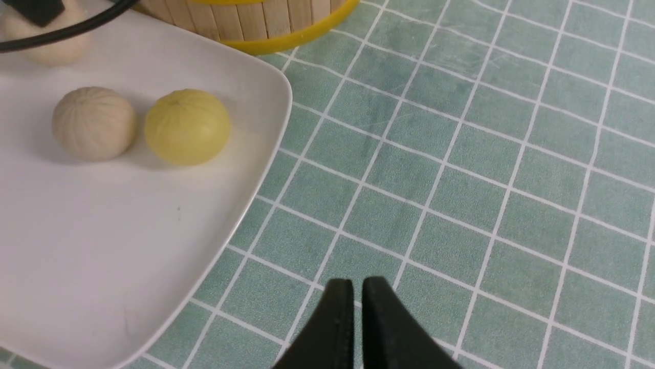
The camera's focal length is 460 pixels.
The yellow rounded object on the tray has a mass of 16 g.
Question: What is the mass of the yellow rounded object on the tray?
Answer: Its mass is 16 g.

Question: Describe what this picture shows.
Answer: A dark gripper is above a green and white checked cloth, beside a pale tray holding small rounded objects and part of a yellow-rimmed round container.

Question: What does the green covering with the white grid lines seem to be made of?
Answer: It seems to be made of woven fabric.

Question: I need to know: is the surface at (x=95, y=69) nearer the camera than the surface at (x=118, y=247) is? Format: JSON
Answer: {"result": false}

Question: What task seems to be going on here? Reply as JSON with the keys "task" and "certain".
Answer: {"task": "possibly moving small rounded objects between a pale tray and a round container", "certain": false}

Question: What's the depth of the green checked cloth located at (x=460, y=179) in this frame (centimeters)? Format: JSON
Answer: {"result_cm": 33.3}

